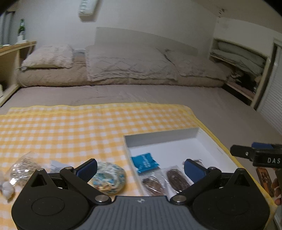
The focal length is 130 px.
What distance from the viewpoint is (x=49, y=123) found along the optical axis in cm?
42.0

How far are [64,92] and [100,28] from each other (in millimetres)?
698

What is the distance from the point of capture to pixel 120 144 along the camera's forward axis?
42.3cm

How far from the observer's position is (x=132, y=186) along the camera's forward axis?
305 millimetres

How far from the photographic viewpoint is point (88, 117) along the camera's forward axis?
50.5 centimetres

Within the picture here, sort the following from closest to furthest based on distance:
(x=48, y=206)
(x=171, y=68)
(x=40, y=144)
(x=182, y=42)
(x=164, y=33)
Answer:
(x=48, y=206), (x=40, y=144), (x=171, y=68), (x=164, y=33), (x=182, y=42)

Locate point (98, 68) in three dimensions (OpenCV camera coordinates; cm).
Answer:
(-27.7, -39.7, 76.4)

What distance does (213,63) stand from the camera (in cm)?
124.1

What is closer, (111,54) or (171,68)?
(111,54)

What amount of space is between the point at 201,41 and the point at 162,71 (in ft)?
2.988

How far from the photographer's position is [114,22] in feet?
2.835

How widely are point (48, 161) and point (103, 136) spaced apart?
8.14 inches

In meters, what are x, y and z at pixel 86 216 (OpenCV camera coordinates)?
(-0.024, 0.038, 0.045)

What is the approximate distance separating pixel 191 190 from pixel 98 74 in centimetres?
85.5

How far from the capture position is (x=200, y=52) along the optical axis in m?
1.326

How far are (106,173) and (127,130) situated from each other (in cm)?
22.3

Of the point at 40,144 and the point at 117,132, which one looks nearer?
the point at 40,144

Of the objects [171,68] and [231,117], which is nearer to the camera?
[231,117]

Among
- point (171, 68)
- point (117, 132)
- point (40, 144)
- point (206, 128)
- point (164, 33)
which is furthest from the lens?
point (164, 33)

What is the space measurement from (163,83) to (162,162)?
76.0 cm

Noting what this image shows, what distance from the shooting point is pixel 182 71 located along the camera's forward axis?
1039mm

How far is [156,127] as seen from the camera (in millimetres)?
525

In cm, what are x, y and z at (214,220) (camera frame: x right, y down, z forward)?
(3.1, 3.9, 4.0)
